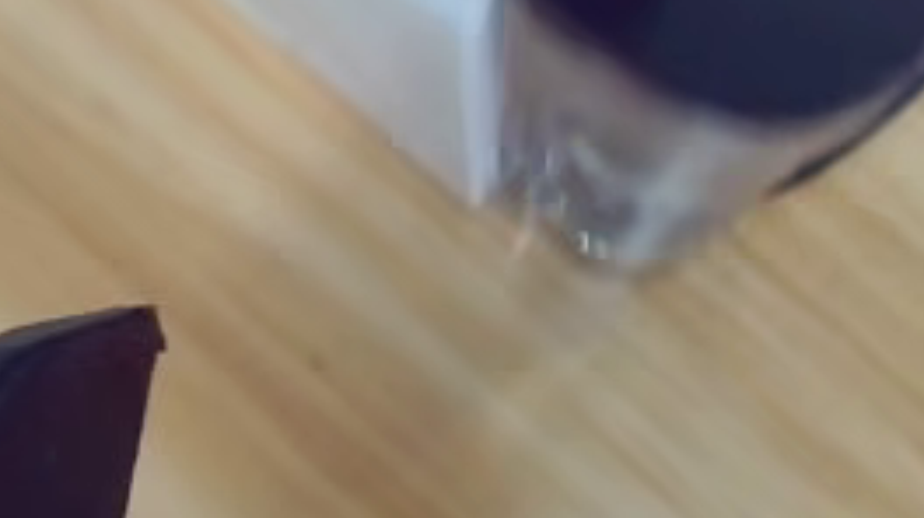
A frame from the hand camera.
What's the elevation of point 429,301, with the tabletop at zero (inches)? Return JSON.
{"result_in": 0.0}

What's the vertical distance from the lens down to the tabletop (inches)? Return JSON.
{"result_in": 13.5}

